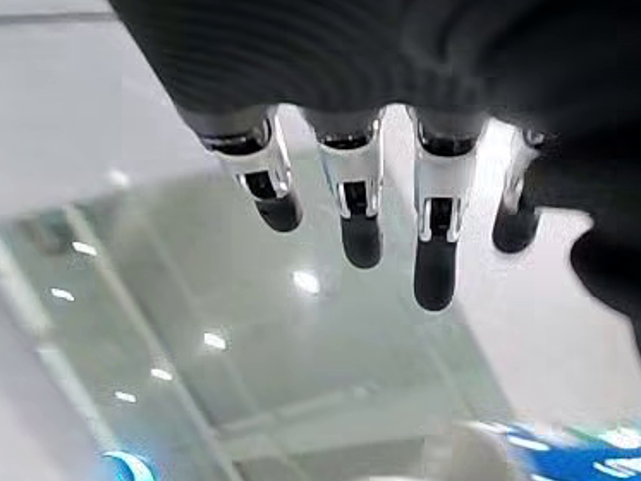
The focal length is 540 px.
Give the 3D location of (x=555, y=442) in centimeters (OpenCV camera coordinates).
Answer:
(10.4, 8.9, 21.4)

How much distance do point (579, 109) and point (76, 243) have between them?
0.64m

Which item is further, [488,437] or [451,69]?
[488,437]

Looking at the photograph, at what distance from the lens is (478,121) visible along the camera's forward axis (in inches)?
3.91

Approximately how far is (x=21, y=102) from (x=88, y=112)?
6.3 cm

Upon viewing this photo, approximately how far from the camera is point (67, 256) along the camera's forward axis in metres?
0.62

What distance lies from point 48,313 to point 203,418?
19.1 centimetres

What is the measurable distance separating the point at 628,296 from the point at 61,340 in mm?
601

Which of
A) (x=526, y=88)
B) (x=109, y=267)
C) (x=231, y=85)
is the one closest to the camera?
(x=526, y=88)

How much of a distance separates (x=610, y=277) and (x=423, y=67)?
0.04m

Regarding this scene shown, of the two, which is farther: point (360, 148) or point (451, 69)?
point (360, 148)

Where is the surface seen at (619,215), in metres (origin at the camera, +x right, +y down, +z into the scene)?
(0.038, -0.004, 0.065)

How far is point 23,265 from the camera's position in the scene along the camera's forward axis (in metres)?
0.59

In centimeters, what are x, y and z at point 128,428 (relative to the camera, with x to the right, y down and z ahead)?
(-20.2, 20.0, 58.0)

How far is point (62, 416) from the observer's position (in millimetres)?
554

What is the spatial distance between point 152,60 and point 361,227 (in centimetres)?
11.1

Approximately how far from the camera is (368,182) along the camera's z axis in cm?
16.5

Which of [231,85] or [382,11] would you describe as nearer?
[382,11]

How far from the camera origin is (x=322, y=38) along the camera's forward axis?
2.86 inches

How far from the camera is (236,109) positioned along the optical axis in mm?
98

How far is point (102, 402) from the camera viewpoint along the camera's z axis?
0.58 m

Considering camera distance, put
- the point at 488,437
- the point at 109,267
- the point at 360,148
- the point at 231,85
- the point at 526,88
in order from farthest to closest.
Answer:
the point at 109,267 → the point at 488,437 → the point at 360,148 → the point at 231,85 → the point at 526,88

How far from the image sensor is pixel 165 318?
0.65 m
